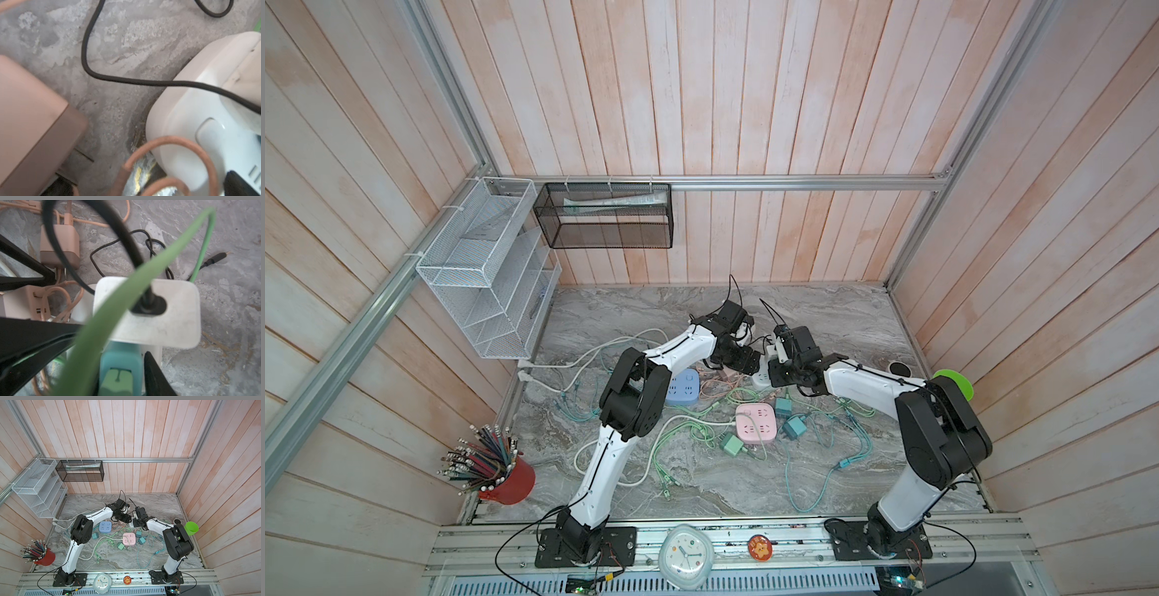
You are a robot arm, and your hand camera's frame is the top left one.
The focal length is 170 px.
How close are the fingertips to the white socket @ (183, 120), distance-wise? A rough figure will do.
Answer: 4 cm
